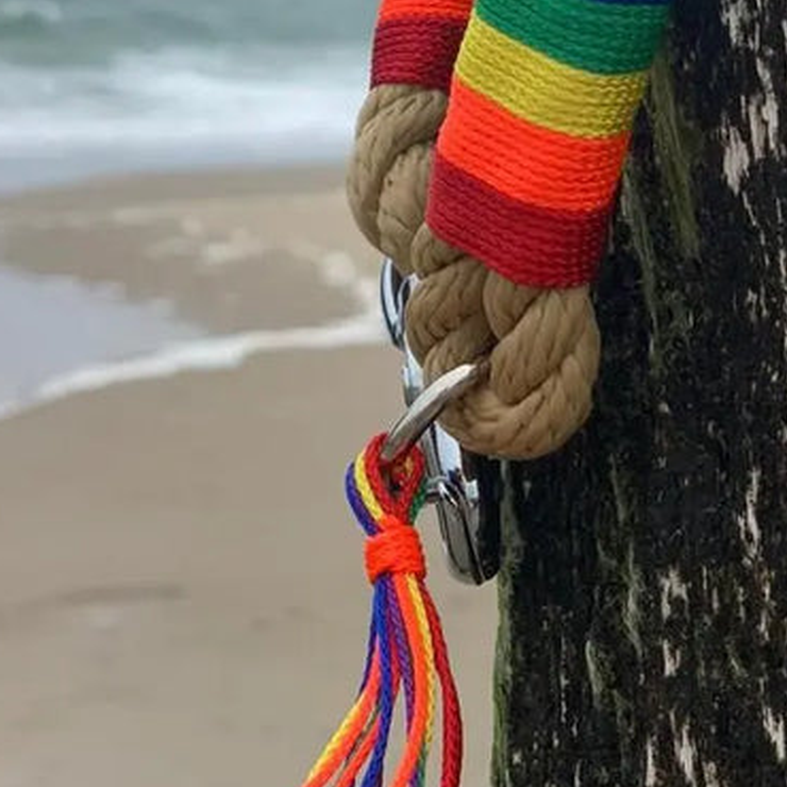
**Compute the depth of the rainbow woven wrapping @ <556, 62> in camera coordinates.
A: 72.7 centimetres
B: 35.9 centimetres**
B

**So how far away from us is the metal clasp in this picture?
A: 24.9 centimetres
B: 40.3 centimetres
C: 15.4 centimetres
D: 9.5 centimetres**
B

